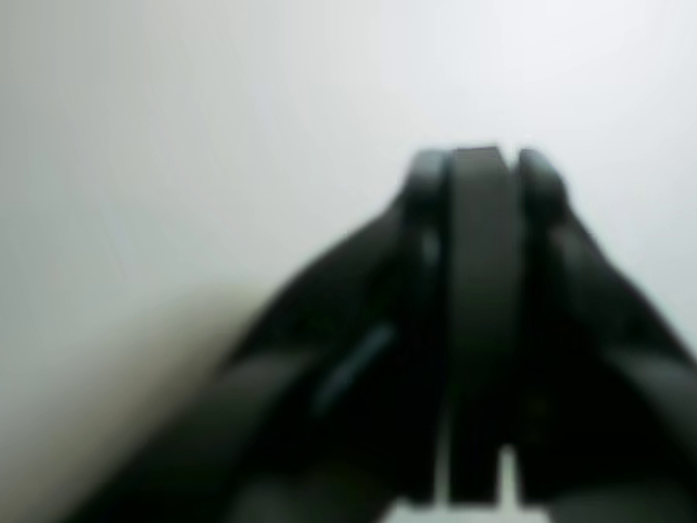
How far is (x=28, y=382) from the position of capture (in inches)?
5.63

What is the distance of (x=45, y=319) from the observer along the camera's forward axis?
0.473 ft

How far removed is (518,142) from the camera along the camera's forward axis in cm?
15.8

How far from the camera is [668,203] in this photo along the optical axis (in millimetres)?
161

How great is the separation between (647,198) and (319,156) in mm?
65

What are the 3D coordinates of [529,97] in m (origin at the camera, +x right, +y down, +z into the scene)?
(0.035, -0.032, 0.160)

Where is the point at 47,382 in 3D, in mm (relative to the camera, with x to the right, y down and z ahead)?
(-47, 19, 143)

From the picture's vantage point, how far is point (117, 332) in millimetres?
145

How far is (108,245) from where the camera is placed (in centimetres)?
14.7

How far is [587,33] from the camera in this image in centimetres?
16.3

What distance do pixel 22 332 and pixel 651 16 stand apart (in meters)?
0.131

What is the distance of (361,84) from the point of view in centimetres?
15.6

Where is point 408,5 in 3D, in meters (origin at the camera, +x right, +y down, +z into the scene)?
(0.012, -0.048, 0.159)

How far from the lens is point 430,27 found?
0.521ft

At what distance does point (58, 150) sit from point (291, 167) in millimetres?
38

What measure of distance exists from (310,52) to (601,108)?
0.057m

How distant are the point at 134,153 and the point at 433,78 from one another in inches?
2.15

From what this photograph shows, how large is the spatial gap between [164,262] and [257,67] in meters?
0.038
